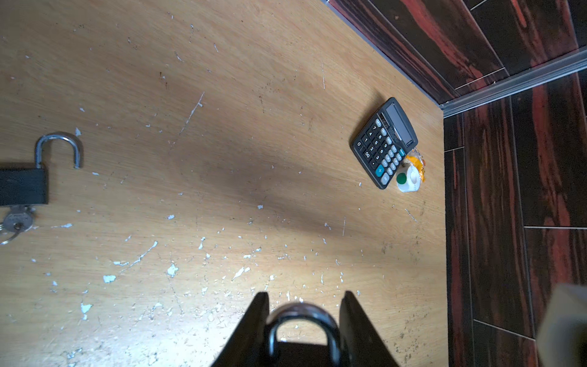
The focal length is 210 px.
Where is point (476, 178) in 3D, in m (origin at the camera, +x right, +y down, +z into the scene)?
(0.495, -0.024, 0.588)

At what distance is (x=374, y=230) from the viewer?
0.408 m

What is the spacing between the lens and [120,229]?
20.1cm

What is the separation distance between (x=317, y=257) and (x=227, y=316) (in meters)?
0.145

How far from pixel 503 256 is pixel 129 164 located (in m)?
0.759

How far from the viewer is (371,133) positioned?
15.87 inches

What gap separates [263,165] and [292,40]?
21.1cm

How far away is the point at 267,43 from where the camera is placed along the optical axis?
1.044 feet

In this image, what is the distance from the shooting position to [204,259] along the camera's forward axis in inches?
9.37

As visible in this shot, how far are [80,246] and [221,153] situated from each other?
15.2 cm

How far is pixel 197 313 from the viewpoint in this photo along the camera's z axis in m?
0.229

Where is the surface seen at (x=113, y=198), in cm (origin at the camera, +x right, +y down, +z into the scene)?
(-18.5, 1.1, 20.0)

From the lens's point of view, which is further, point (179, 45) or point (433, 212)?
point (433, 212)

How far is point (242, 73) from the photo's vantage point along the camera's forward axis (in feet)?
0.952

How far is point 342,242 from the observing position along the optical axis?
0.358 m

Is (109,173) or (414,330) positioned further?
(414,330)
